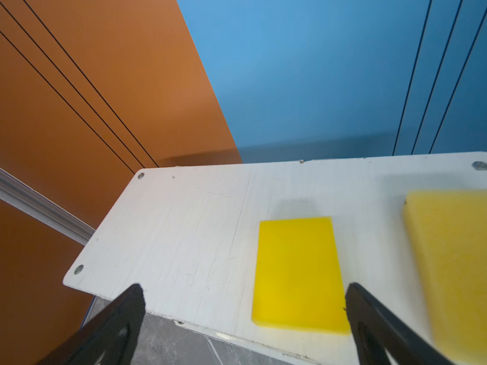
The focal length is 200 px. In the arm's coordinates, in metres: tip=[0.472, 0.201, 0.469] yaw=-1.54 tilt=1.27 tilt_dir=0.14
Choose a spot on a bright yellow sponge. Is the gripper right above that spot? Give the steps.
Bright yellow sponge: at (299, 271)
Spot straight below the gripper: (288, 340)
Gap right in the image ≈ 0.019 m
Gap up in the image ≈ 0.039 m
Image right, in the arm's axes = (cos(yaw), sin(yaw)) = (cos(-1.54), sin(-1.54)) = (0.031, -1.000)
Image up, in the arm's axes = (-sin(yaw), cos(yaw)) = (1.000, 0.031)
Move = gap right · image right + gap up · image up = 0.019 · (0.031, -1.000) + 0.039 · (1.000, 0.031) = (0.040, -0.018) m
Target = tip + move = (0.472, 0.201) + (0.040, -0.018) = (0.512, 0.183) m
Length of the move = √(0.040² + (-0.018)²) = 0.044 m
Lined up (within 0.02 m)? 0.044 ≥ 0.02, so no
